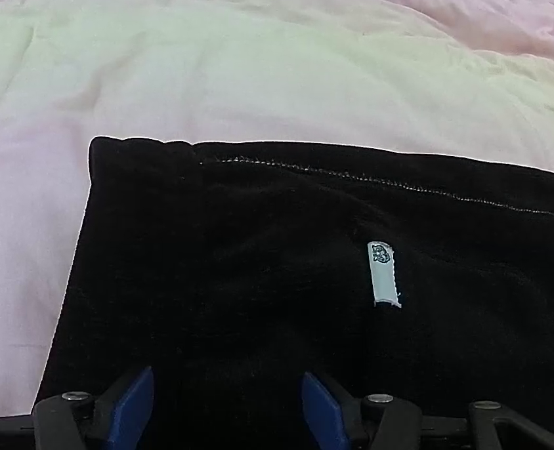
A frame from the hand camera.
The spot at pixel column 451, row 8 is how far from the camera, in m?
around 0.517 m
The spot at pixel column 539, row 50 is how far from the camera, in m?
around 0.526 m
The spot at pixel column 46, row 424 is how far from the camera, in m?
around 0.080 m
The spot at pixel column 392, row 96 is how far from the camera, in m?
around 0.395 m
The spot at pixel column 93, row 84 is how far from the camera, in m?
around 0.329 m
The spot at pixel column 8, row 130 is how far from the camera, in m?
around 0.281 m
